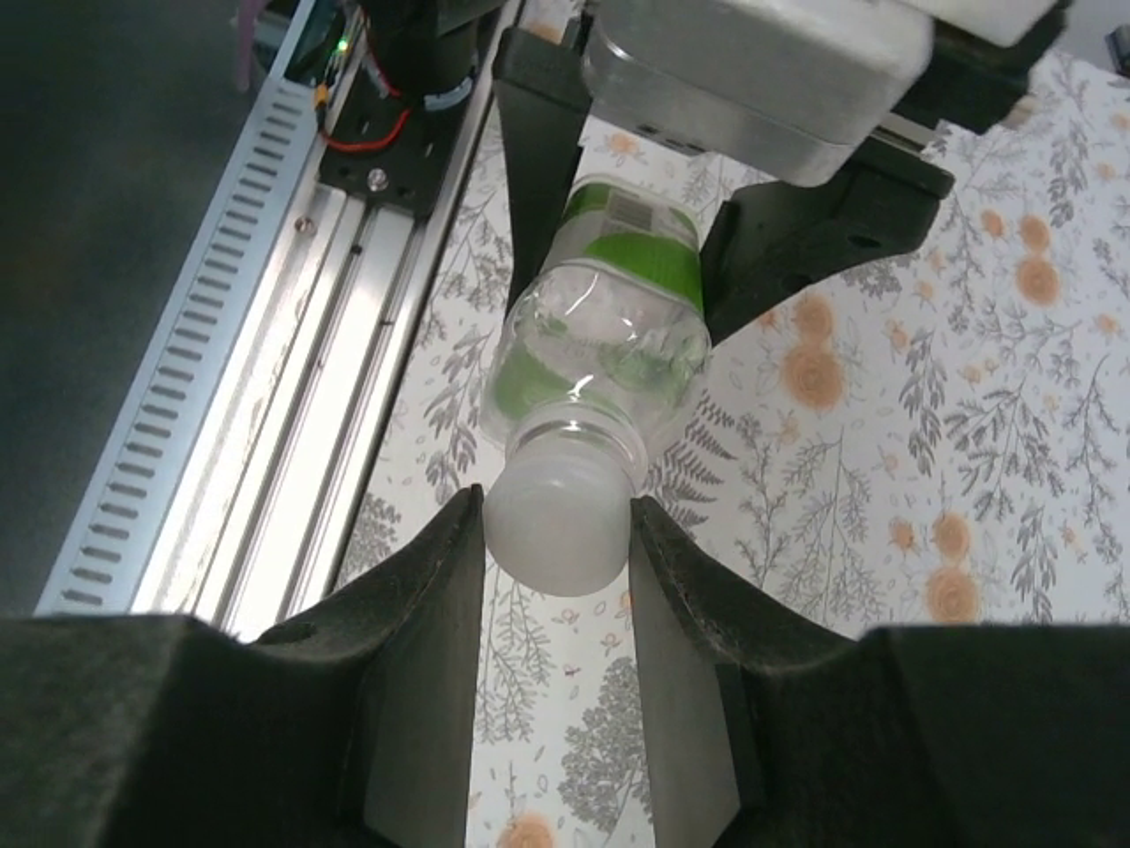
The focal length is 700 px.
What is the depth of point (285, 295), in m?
0.399
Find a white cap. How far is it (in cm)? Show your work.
Position in the image: (558, 504)
Edges: (551, 593), (563, 438)
Span in pixels = √((563 - 551)² + (593 - 438)²) = 155 px
Physical span ≈ 3.3 cm
Depth = focal length × physical span / span in pixels = 700 × 3.3 / 155 = 14.9 cm
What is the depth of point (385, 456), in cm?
39.2
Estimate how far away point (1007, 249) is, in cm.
53.1
